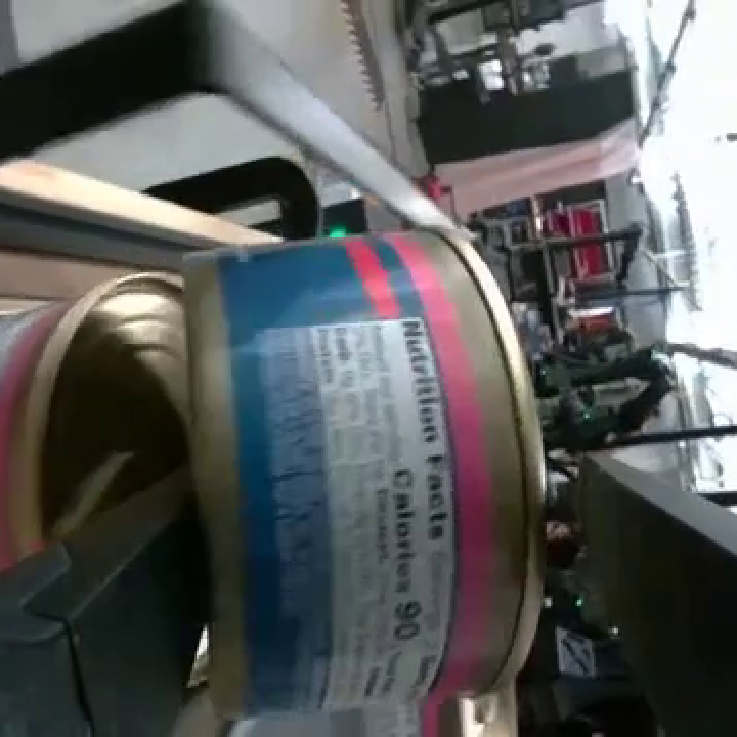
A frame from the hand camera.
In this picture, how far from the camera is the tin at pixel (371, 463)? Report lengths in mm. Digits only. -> 89
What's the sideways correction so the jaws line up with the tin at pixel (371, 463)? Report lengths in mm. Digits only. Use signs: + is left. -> 7
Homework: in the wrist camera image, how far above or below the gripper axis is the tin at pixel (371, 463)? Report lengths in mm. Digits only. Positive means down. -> -14
